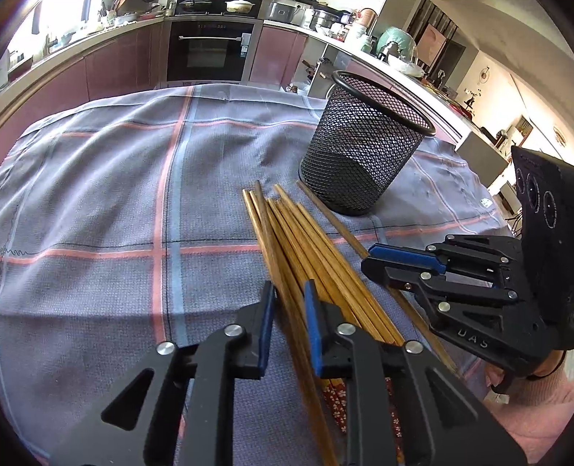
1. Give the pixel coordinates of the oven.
column 210, row 50
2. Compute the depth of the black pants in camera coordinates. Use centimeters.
Not in view
